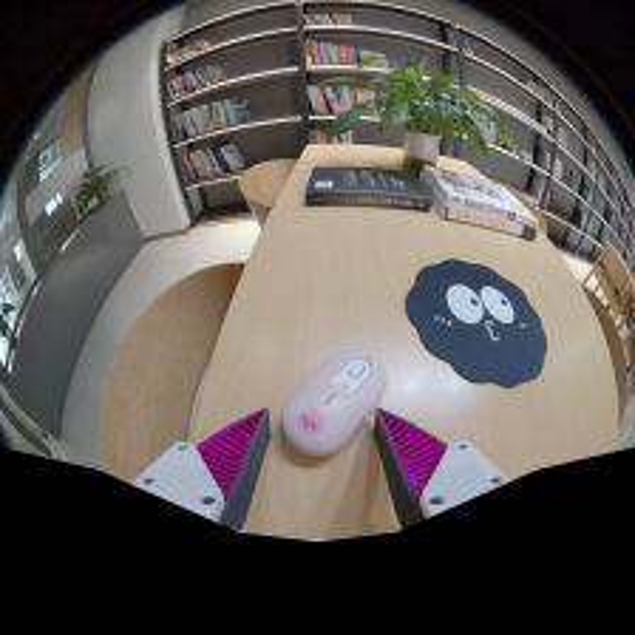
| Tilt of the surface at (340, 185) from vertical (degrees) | 89 |
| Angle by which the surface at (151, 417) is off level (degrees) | 67 |
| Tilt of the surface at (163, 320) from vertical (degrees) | 20 |
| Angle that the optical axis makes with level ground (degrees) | 51 |
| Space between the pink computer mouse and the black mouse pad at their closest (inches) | 2.8 |
